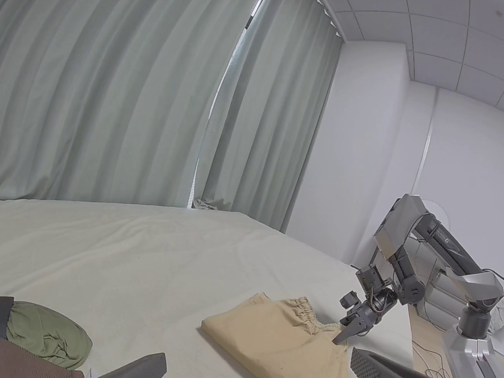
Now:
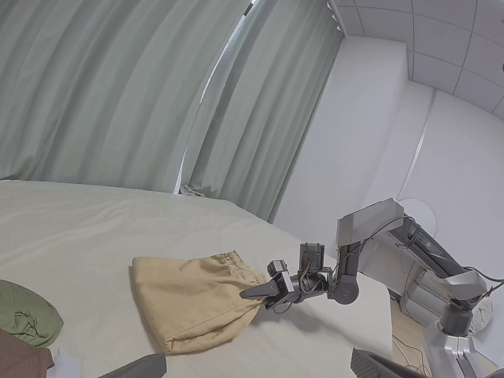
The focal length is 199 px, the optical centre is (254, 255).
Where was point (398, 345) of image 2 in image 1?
[417, 350]
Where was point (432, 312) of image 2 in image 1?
[451, 314]
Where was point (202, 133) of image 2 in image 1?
[212, 147]
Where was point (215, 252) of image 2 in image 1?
[233, 265]
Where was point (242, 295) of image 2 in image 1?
moved
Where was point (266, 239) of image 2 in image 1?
[282, 250]
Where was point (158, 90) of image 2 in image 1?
[167, 108]
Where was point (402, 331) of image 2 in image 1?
[421, 336]
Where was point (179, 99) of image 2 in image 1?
[189, 116]
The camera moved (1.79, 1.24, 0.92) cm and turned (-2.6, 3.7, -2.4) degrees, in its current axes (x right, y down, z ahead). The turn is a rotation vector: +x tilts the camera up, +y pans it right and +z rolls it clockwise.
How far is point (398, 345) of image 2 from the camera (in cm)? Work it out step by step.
Match in image 1: (417, 350)
Lens distortion: too large to triangulate
Depth by eye ≈ 133.7 cm
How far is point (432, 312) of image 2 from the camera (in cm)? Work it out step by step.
Match in image 1: (451, 314)
Lens distortion: too large to triangulate
Depth by eye ≈ 177.1 cm
